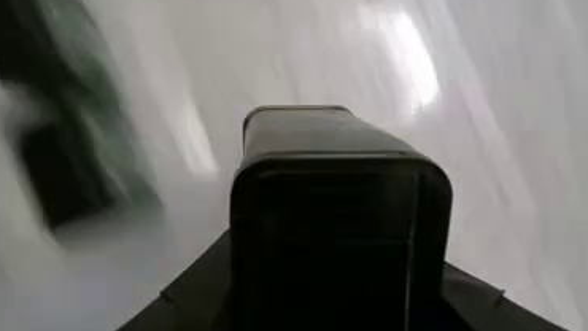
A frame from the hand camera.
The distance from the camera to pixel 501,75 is 11.6 in.
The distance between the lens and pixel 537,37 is 11.6 in.
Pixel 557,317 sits 11.6 in from the camera.
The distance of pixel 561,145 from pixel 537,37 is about 2.4 in.
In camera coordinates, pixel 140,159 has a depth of 11.7 in.
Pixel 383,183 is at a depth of 2.8 in.
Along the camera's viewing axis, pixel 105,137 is 10.1 in out.
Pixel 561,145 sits 11.6 in from the camera.
